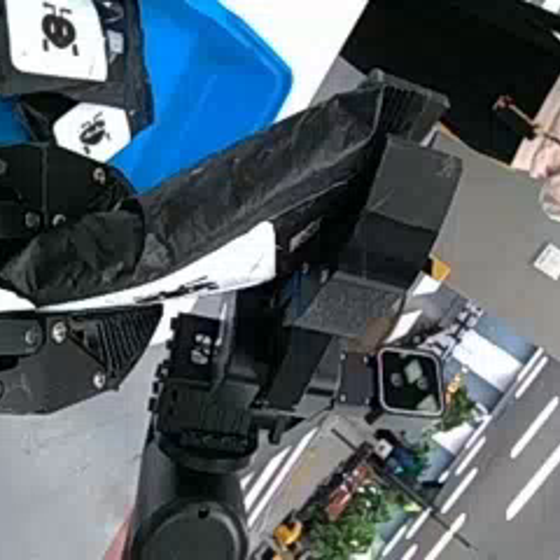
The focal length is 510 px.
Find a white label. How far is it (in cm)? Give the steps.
Location: (52, 26)
Opposite edges: (10, 40), (103, 40)
Size in the image = 103 - 10 = 93 px
Physical size ~ 6.2 cm
Distance from the camera = focal length * physical size / size in the image = 510 * 6.2 / 93 = 34.0 cm
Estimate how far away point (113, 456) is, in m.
2.67
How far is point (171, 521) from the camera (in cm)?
32.7
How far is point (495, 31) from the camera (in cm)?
148.5
